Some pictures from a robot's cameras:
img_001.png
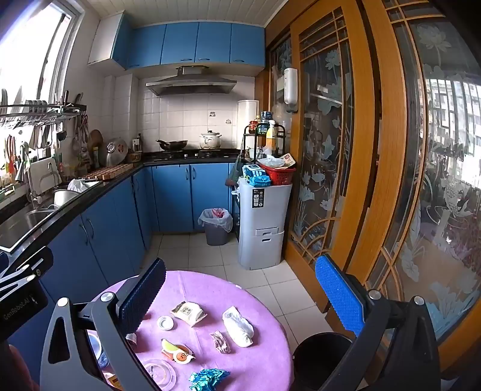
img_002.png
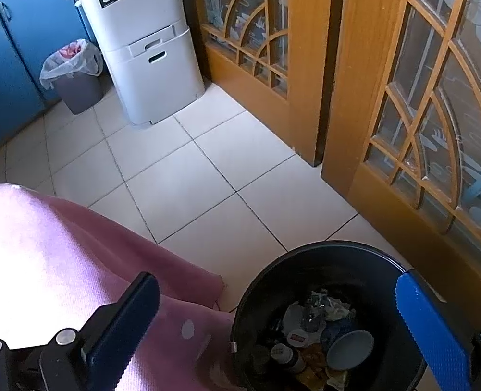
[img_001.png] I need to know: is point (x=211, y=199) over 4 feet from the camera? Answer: yes
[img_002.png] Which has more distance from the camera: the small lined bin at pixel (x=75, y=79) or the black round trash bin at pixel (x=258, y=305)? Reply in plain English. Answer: Comparing how far the black round trash bin at pixel (x=258, y=305) and the small lined bin at pixel (x=75, y=79) are from the camera, the farther is the small lined bin.
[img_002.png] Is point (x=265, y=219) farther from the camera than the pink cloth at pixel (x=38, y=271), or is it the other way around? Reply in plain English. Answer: Ranking point (x=265, y=219) and the pink cloth at pixel (x=38, y=271) by depth, the farther comes out as point (x=265, y=219).
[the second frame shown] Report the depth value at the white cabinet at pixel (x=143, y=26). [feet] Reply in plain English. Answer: The white cabinet at pixel (x=143, y=26) appears at a camera distance of 2.7 feet.
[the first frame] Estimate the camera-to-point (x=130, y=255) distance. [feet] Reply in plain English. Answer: From the lens, point (x=130, y=255) is about 3.6 feet away.
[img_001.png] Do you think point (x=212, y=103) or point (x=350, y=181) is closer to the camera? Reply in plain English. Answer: Of point (x=212, y=103) and point (x=350, y=181), the camera is closer to point (x=350, y=181).
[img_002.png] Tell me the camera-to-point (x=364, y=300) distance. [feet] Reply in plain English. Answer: Point (x=364, y=300) sits 1.3 feet from the camera.
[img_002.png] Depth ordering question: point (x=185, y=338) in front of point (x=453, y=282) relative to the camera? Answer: yes
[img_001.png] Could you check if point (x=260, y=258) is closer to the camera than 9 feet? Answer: yes
